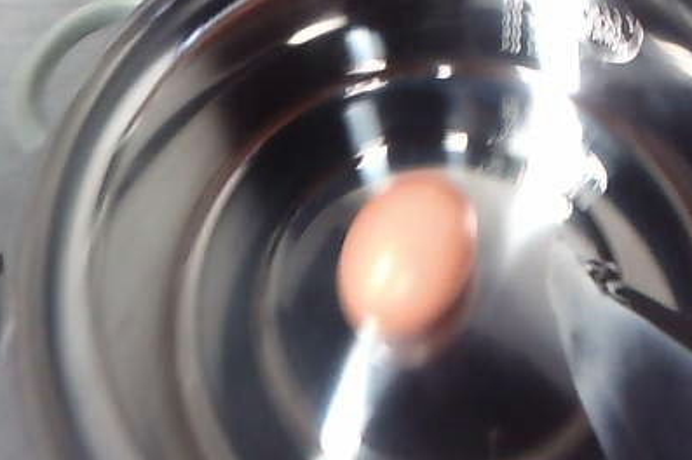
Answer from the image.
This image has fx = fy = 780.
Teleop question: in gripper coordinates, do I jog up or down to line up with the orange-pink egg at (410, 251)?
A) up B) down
B)
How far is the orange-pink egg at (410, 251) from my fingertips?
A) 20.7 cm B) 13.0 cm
B)
